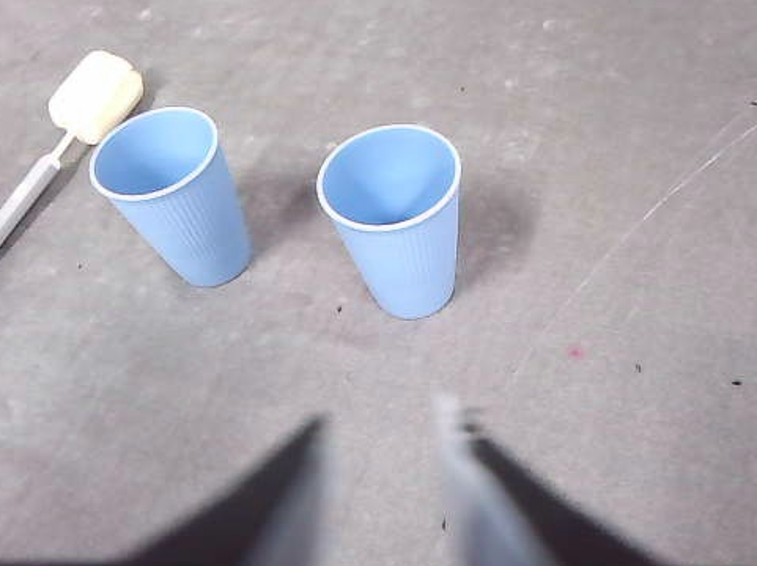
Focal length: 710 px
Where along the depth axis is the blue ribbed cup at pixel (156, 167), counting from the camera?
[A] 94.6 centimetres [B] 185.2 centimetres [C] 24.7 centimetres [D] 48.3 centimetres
[D] 48.3 centimetres
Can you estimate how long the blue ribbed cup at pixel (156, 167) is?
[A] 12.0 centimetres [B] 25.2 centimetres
[A] 12.0 centimetres
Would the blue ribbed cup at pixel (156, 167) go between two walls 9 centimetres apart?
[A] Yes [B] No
[A] Yes
